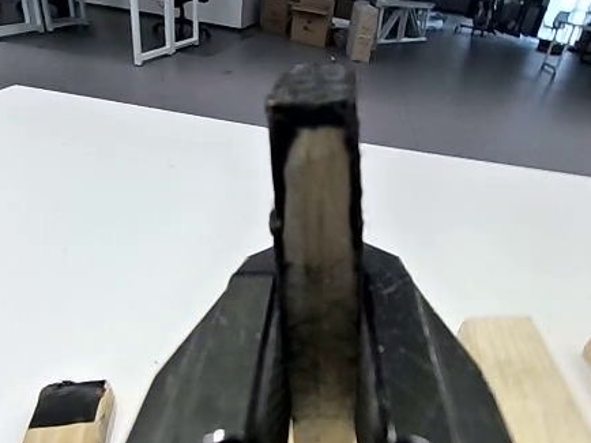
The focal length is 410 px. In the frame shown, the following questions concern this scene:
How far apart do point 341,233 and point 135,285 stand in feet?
0.62

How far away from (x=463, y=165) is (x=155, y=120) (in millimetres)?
304

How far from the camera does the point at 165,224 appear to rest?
275 millimetres

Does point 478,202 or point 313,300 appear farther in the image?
point 478,202

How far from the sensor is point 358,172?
61 millimetres

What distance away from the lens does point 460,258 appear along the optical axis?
0.894 feet

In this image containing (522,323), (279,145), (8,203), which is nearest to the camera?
(279,145)

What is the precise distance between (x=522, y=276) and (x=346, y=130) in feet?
0.84

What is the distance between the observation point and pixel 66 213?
274 millimetres

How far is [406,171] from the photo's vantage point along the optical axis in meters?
0.38

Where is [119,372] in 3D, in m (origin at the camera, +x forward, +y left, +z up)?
(0.181, 0.074, -0.064)

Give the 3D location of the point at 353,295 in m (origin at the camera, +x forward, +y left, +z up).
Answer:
(0.066, -0.009, -0.012)

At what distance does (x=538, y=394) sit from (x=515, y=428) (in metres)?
0.02

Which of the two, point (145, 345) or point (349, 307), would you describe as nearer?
point (349, 307)

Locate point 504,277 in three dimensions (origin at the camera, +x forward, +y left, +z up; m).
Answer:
(0.259, -0.138, -0.037)

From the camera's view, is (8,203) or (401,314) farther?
(8,203)

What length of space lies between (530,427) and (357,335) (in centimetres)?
12.6

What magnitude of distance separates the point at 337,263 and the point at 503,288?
0.23 metres

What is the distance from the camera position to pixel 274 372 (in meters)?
0.06

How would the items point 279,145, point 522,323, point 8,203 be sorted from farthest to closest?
point 8,203 → point 522,323 → point 279,145

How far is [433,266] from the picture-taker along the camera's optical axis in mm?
262

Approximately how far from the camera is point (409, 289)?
72 mm

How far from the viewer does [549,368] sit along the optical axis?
0.554ft
